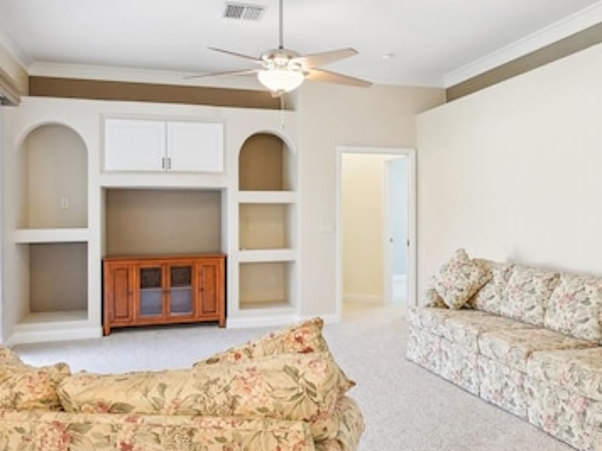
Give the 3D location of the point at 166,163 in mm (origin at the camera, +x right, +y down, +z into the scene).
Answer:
(-1442, -683, 6297)

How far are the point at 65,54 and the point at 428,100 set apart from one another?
3.99 metres

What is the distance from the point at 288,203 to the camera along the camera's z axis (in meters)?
6.71

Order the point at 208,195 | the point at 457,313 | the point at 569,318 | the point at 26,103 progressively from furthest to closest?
the point at 208,195 → the point at 26,103 → the point at 457,313 → the point at 569,318

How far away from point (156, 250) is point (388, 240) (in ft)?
10.3

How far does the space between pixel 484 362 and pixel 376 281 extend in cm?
432

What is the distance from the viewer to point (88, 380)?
1.67 meters

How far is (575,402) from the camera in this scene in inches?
118

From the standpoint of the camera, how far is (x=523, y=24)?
472cm

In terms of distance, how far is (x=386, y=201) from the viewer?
26.4ft

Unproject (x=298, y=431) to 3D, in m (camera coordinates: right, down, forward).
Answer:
(0.00, 0.54, 1.52)

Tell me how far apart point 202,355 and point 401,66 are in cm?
362

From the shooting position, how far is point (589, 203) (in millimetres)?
4142

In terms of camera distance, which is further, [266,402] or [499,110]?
[499,110]

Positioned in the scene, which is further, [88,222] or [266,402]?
[88,222]

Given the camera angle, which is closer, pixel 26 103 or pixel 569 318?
pixel 569 318

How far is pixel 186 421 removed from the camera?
1.56 meters

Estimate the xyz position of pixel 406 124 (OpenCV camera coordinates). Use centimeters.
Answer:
(126, -120, 667)

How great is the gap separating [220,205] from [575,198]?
4.11 metres

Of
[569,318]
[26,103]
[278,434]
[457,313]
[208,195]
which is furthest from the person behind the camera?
[208,195]

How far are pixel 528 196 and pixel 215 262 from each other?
11.2 ft

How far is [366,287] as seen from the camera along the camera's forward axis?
26.9ft

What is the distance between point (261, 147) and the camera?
7.06m
